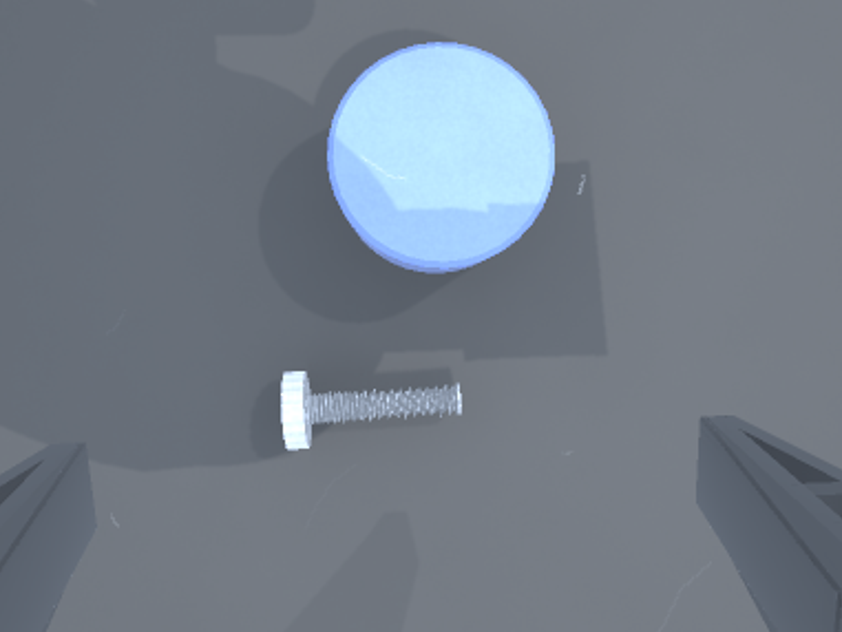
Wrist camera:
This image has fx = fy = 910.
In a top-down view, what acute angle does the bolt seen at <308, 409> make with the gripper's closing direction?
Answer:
2°
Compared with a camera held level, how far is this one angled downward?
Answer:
88°
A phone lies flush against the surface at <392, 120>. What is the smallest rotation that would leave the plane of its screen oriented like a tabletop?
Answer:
0°
